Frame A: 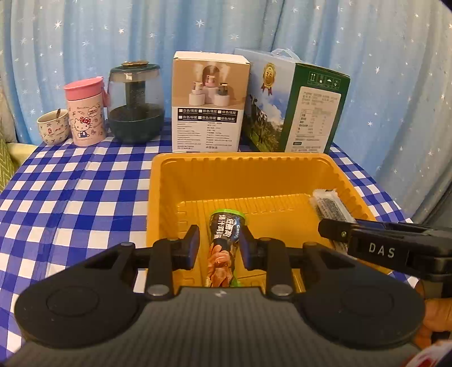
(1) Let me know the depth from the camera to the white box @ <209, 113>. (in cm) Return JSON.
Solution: {"result_cm": 37.2}
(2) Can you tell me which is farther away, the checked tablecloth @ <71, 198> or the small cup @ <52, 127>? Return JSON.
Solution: {"result": "small cup"}
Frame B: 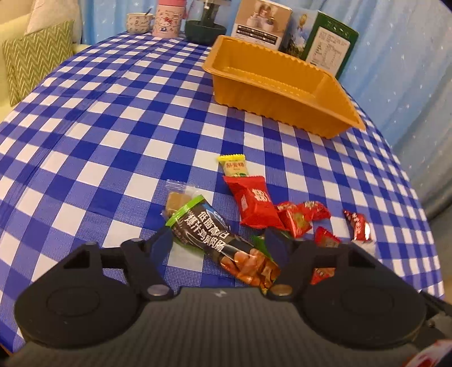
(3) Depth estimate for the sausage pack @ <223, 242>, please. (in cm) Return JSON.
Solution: {"result_cm": 15.5}
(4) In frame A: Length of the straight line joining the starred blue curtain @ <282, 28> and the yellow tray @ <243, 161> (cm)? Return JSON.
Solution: {"result_cm": 49.6}
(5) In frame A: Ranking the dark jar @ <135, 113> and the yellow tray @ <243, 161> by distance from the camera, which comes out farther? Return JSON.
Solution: {"result": "dark jar"}
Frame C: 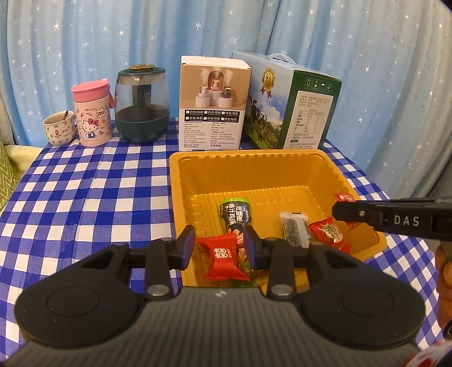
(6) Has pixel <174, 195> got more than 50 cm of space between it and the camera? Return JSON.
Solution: {"result": false}
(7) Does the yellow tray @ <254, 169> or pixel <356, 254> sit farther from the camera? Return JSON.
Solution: {"result": "yellow tray @ <254, 169>"}
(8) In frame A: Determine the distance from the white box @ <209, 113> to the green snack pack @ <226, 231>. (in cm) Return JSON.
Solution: {"result_cm": 22.5}
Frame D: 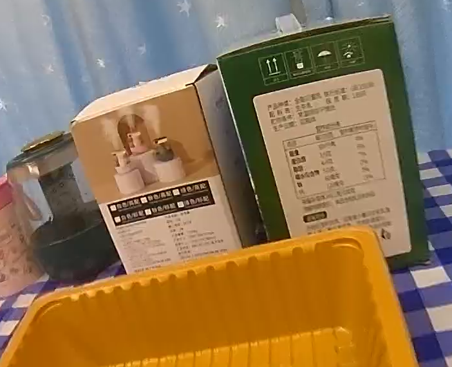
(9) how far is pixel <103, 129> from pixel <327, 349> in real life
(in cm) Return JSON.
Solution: {"result_cm": 28.8}
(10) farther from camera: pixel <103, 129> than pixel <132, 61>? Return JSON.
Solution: {"result": false}
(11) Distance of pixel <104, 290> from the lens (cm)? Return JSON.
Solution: {"result_cm": 34.9}
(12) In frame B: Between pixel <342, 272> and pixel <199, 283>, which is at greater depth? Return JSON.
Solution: {"result": "pixel <199, 283>"}
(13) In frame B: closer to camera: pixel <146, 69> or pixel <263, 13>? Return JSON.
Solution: {"result": "pixel <146, 69>"}
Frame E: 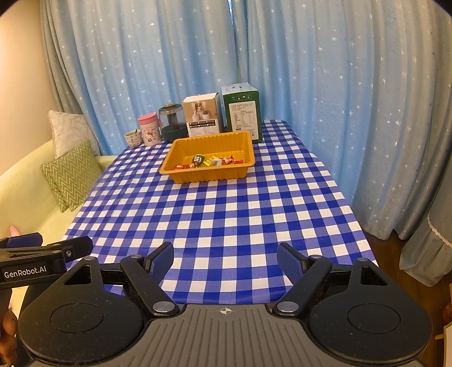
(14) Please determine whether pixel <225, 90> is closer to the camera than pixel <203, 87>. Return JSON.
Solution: {"result": true}
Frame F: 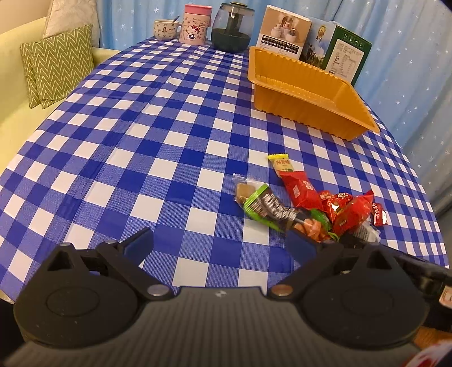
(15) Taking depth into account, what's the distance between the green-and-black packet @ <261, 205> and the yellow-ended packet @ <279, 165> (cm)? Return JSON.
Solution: {"result_cm": 8.1}
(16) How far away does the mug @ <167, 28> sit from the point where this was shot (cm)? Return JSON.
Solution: {"result_cm": 54.1}
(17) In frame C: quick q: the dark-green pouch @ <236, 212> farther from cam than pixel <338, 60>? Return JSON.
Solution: {"result": false}
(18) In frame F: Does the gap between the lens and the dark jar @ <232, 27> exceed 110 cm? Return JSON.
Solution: {"result": false}
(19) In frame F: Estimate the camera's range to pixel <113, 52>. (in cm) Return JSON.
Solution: {"result_cm": 91.5}
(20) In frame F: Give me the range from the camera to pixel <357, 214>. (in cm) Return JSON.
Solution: {"result_cm": 17.2}
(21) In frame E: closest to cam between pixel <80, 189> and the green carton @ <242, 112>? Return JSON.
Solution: {"result": "green carton @ <242, 112>"}
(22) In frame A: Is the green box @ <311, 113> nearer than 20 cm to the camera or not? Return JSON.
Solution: {"result": false}
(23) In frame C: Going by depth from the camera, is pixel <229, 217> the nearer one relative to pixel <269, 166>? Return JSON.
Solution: {"result": true}
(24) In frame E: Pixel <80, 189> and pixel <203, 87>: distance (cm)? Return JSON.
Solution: {"result_cm": 106.7}
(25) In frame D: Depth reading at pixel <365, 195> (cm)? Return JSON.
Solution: {"result_cm": 35.7}
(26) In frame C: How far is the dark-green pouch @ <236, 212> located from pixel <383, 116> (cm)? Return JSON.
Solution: {"result_cm": 88.2}
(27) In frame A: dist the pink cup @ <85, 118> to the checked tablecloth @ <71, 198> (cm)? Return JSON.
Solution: {"result_cm": 19.0}
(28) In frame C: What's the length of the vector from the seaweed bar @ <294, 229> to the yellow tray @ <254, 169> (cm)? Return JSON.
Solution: {"result_cm": 11.3}
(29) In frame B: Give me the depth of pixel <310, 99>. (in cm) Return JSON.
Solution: {"result_cm": 41.7}
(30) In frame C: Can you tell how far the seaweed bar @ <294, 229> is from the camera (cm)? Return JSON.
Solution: {"result_cm": 27.5}
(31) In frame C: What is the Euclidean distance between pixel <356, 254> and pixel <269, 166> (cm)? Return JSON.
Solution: {"result_cm": 19.4}
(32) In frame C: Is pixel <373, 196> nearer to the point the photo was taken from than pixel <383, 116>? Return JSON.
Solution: {"result": true}
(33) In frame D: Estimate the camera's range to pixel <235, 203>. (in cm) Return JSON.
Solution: {"result_cm": 46.9}
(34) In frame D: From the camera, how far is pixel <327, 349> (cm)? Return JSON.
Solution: {"result_cm": 31.0}
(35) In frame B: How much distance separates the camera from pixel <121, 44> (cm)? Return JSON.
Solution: {"result_cm": 43.0}
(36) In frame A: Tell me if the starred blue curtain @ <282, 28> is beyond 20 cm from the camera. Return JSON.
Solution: {"result": true}
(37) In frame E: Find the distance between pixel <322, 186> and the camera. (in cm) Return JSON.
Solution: {"result_cm": 53.8}
